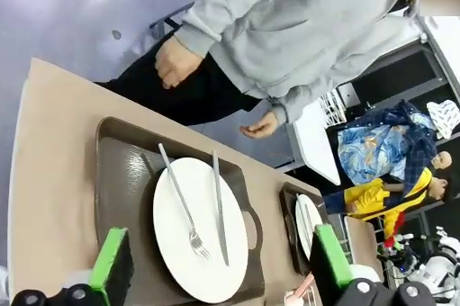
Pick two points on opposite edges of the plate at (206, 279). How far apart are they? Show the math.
Actual span ≈ 25.6 cm
Opposite edges: (182, 158), (218, 302)
Apparent span = √((218 − 182)² + (302 − 158)²) = 148 px
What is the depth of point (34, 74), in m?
0.39
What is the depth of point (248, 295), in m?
0.60
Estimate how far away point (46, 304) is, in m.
0.09
